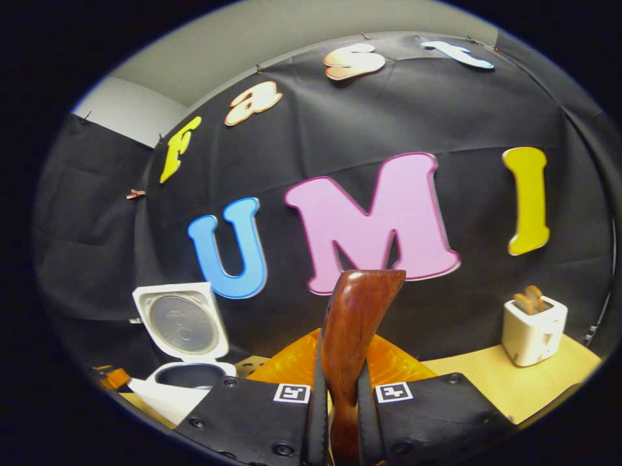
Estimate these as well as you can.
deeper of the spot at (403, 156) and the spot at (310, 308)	the spot at (310, 308)
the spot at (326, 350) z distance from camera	7.6 centimeters
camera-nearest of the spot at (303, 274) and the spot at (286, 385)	the spot at (286, 385)
